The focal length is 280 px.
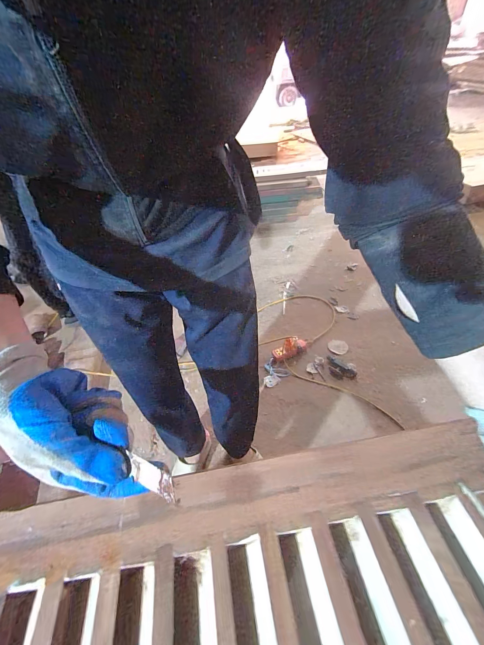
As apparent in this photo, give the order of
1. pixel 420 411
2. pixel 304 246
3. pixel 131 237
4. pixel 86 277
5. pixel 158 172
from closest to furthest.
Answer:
1. pixel 158 172
2. pixel 131 237
3. pixel 86 277
4. pixel 420 411
5. pixel 304 246

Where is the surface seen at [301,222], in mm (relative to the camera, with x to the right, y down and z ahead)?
(460, -775, 2160)

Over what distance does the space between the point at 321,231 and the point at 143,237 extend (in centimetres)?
188.7

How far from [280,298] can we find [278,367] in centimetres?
49.3

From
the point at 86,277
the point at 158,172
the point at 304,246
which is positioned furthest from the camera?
the point at 304,246

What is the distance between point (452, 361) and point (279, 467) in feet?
0.586

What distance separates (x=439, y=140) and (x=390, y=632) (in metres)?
0.330

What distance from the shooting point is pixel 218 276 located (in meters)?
0.473

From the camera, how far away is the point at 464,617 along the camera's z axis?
17.8 centimetres

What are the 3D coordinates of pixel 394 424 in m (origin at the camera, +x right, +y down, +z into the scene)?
(0.552, 0.370, 1.005)

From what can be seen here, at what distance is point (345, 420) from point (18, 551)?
3.374 ft

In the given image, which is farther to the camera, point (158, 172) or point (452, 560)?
point (158, 172)

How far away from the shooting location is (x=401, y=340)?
1.209m

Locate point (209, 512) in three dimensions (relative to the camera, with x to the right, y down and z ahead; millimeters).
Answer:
(-26, 156, 227)

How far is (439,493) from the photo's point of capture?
0.228 metres

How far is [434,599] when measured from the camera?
190mm

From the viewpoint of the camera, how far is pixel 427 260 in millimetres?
217

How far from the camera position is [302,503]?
0.758 ft

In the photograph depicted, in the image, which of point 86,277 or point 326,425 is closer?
point 86,277

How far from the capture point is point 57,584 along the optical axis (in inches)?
8.03

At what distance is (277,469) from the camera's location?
0.253m

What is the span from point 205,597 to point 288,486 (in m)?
0.096

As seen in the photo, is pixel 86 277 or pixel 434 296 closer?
pixel 434 296
